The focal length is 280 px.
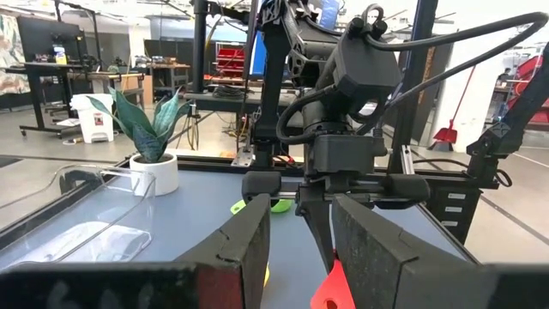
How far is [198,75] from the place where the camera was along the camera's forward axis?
120.3 centimetres

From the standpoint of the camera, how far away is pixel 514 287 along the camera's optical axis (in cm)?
3.6

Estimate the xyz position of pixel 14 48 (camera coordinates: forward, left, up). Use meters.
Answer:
(4.149, 3.957, 1.637)

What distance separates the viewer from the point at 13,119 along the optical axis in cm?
433.0

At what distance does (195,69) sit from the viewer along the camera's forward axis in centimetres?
119.4

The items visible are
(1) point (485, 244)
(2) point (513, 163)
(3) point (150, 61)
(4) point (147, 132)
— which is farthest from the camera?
(3) point (150, 61)

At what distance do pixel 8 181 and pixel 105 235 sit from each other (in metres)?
2.91

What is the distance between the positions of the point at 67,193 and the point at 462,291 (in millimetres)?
675

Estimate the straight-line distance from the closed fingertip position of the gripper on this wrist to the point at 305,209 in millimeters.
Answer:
182

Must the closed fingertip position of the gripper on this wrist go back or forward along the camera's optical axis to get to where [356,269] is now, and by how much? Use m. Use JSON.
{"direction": "back", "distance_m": 0.028}

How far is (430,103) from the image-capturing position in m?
3.96

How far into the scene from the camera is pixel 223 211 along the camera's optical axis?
0.55m

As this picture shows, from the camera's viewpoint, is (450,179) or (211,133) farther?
(211,133)

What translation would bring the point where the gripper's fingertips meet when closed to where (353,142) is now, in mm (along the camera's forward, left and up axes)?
(144, -60, 33)

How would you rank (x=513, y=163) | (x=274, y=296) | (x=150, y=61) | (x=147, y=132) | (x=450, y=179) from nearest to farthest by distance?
1. (x=274, y=296)
2. (x=147, y=132)
3. (x=450, y=179)
4. (x=513, y=163)
5. (x=150, y=61)

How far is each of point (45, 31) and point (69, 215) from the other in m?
4.33

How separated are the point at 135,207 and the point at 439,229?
0.59 m

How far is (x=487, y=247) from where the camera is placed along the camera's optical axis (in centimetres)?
197.2

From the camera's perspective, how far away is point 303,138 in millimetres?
296

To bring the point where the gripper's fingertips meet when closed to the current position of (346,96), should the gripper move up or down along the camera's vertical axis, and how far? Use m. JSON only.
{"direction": "up", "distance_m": 0.075}

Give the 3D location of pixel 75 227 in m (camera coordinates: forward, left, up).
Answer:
(0.470, 0.345, -0.119)

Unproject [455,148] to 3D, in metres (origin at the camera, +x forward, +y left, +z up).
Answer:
(3.990, -2.579, 0.133)

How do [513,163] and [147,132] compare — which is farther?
[513,163]

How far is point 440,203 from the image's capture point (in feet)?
2.50

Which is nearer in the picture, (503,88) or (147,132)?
(147,132)

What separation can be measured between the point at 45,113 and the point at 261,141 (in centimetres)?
465.9
